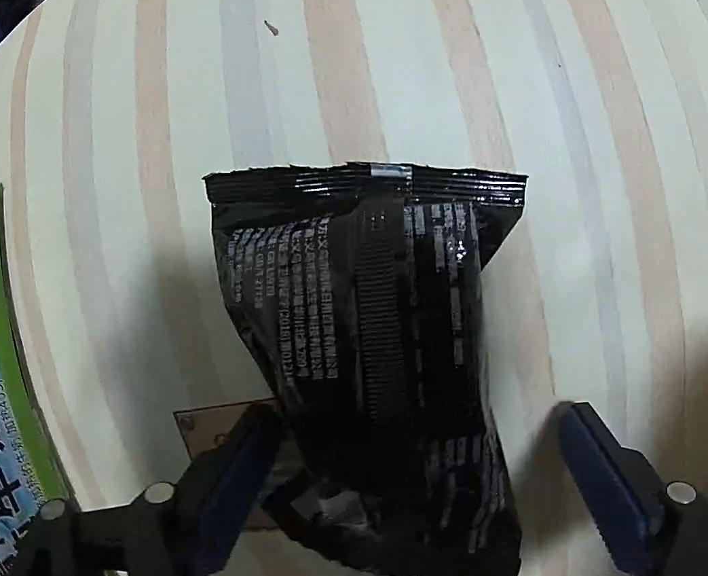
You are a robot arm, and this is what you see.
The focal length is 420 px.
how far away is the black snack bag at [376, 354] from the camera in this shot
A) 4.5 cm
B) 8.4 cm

B) 8.4 cm

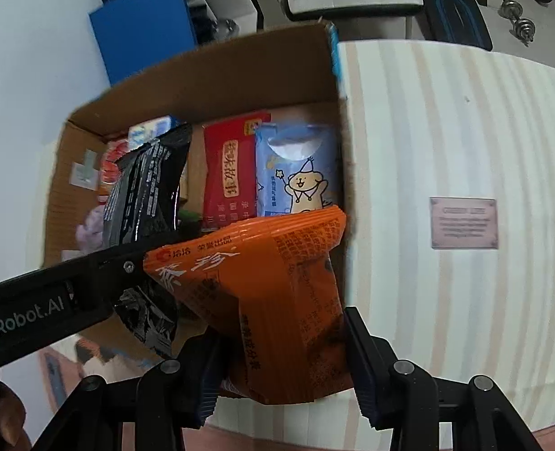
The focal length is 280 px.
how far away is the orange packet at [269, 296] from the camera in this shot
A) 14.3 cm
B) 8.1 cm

B) 8.1 cm

